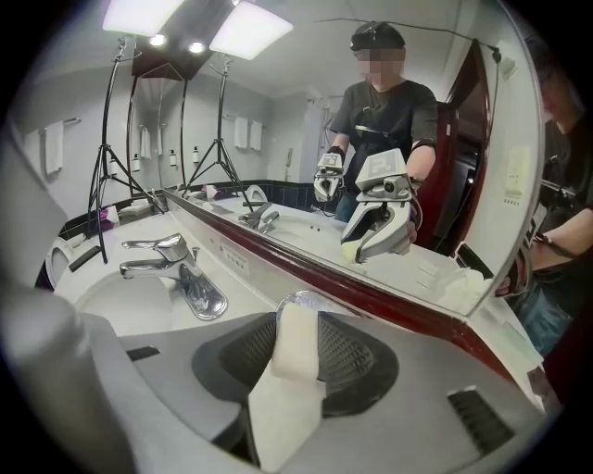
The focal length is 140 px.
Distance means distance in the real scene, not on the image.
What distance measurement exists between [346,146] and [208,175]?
1381 millimetres

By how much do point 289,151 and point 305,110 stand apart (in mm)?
564

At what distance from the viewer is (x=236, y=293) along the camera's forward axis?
0.265m

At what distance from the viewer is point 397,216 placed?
18.0cm

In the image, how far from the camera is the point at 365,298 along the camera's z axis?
0.135 meters

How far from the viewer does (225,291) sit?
263 millimetres

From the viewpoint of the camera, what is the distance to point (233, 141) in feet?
4.363

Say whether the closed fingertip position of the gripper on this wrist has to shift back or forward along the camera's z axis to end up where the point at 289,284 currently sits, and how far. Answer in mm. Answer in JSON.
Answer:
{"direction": "forward", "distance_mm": 90}

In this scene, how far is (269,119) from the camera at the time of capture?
1556 millimetres

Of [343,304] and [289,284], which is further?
[289,284]

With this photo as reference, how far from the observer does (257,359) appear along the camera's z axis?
0.075 m

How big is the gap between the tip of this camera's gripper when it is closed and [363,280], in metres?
0.082

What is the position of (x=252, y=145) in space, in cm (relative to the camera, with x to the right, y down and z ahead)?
(-58.9, -119.6, 152.6)

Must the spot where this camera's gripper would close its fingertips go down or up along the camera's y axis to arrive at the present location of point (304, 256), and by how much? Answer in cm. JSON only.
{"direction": "up", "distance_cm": 3.1}

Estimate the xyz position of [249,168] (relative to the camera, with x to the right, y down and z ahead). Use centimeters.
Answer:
(-64.7, -93.3, 166.2)

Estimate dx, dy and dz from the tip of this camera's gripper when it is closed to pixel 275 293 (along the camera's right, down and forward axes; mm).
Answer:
(-33, 39, 121)

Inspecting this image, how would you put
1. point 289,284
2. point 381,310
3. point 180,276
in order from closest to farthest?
point 381,310 < point 289,284 < point 180,276

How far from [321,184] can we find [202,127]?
148.0 cm

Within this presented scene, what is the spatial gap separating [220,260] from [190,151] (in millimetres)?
1418

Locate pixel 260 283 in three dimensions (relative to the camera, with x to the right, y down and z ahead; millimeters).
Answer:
(-71, 83, 247)

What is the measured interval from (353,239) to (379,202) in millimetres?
80

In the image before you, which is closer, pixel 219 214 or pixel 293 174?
pixel 219 214

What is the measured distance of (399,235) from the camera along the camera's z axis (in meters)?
0.176

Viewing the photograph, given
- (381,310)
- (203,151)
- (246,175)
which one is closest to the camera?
(381,310)

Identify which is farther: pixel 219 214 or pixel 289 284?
pixel 219 214

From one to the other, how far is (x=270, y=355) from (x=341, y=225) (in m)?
0.682

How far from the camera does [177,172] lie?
3.389 ft
